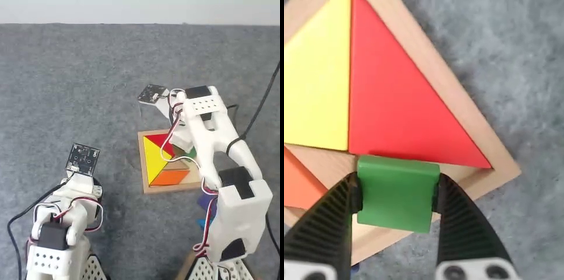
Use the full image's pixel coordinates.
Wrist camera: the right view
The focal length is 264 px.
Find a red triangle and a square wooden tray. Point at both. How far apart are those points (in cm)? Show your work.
Red triangle: pixel (397, 111), depth ≈ 12.3 cm
Square wooden tray: pixel (495, 168), depth ≈ 13.5 cm
Gap in the image plane ≈ 5.7 cm
Depth gap = 13.5 − 12.3 = 1.2 cm
Straight-line distance = √(gap in the image plane² + depth gap²) = √(5.7² + 1.2²) = 5.8 cm
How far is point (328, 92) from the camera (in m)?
0.119
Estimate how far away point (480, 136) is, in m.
0.128
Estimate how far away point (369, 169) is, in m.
0.117
